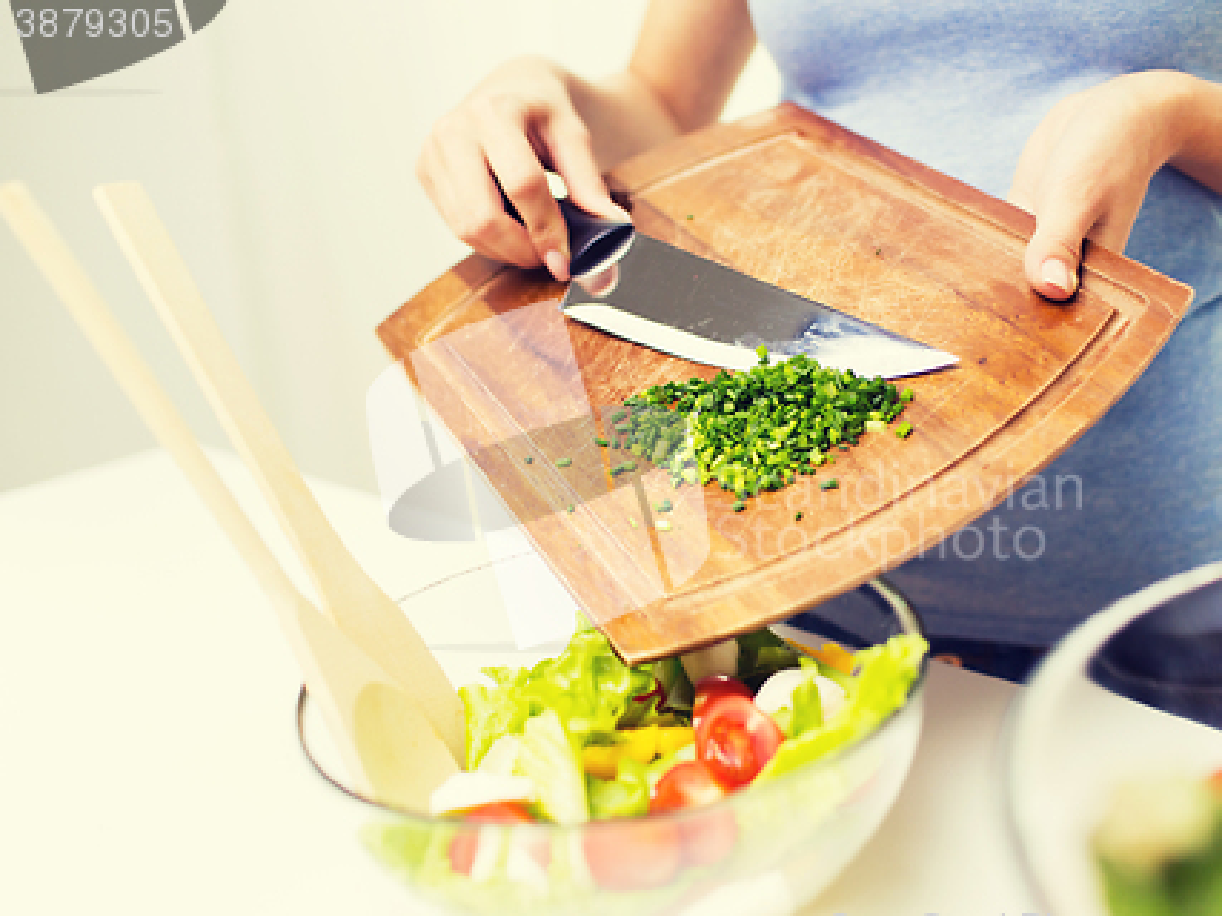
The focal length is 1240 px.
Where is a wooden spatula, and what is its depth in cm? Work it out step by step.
Location: (279, 465)
Opposite edges: (107, 190), (462, 757)
Apparent size = √((462 - 107)² + (757 - 190)²) = 669 px
True size ≈ 22.6 cm
Depth = focal length · true size / apparent size = 1240 · 22.6 / 669 = 41.9 cm
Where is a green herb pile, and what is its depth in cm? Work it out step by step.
Location: (756, 425)
Opposite edges: (611, 442), (911, 399)
Apparent size = √((911 - 611)² + (442 - 399)²) = 303 px
True size ≈ 12.7 cm
Depth = focal length · true size / apparent size = 1240 · 12.7 / 303 = 52.0 cm
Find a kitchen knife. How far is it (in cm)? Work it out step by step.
Location: (716, 307)
Opposite edges: (573, 264), (954, 362)
Apparent size = √((954 - 573)² + (362 - 264)²) = 393 px
True size ≈ 19.4 cm
Depth = focal length · true size / apparent size = 1240 · 19.4 / 393 = 61.2 cm
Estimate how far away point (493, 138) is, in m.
0.652
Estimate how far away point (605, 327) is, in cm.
61.4
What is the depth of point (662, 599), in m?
0.445
